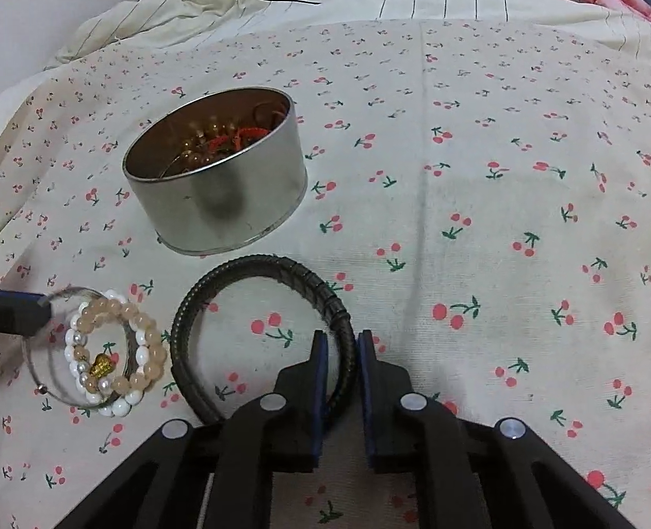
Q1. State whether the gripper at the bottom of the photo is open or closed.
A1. The gripper is partly open, with a narrow gap between its two jaws.

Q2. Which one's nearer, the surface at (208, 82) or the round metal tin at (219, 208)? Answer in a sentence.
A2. Between the round metal tin at (219, 208) and the surface at (208, 82), the nearer to the camera turns out to be the round metal tin at (219, 208).

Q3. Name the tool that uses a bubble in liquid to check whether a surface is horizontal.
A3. A spirit level

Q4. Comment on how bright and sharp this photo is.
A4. The photo is brightly lit and mostly clear, though fine details look a little soft.

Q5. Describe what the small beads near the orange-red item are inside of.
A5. The beads are inside a round, silver-coloured metal container.

